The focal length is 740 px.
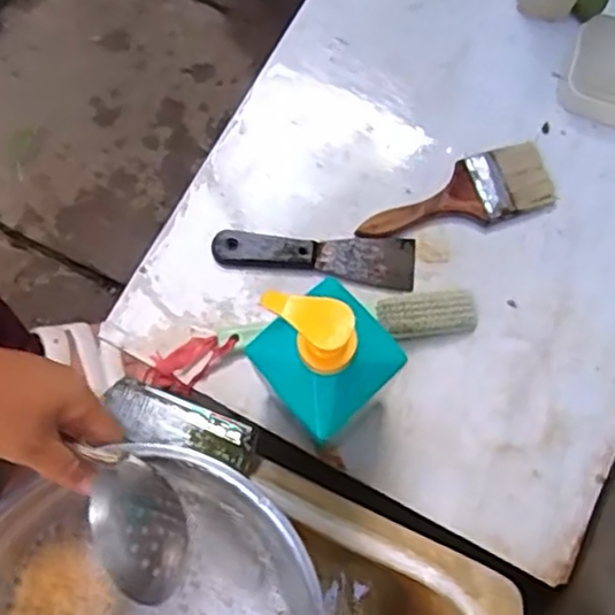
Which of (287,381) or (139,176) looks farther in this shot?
(139,176)

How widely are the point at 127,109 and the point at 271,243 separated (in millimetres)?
609

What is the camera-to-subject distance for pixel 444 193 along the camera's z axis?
68.8cm

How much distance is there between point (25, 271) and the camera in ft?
3.568

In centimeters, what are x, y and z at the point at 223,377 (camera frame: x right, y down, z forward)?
(-7.3, 6.0, 65.3)

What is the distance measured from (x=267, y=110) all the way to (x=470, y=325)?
0.953 feet

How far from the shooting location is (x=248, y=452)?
617 mm

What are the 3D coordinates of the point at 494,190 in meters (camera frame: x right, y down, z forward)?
(0.178, -0.112, 0.686)

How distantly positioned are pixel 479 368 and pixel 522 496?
11.2 centimetres

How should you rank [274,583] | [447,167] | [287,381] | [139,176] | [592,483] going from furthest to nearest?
[139,176], [447,167], [592,483], [274,583], [287,381]

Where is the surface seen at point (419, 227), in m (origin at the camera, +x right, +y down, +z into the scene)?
(0.105, -0.077, 0.685)

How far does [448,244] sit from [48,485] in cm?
39.5

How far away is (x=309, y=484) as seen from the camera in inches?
23.90

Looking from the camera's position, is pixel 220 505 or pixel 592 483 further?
pixel 592 483

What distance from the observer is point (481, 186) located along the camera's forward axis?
0.688 metres

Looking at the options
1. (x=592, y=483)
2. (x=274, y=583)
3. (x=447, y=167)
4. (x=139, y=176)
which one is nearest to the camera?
(x=274, y=583)

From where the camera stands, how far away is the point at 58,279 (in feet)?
3.572

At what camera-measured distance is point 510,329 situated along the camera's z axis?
66.6 cm

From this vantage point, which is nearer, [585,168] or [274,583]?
[274,583]

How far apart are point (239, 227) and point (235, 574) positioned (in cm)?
31.0

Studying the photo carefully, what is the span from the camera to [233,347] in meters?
0.656

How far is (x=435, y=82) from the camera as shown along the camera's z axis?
73.7 centimetres

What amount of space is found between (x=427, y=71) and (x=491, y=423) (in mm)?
357
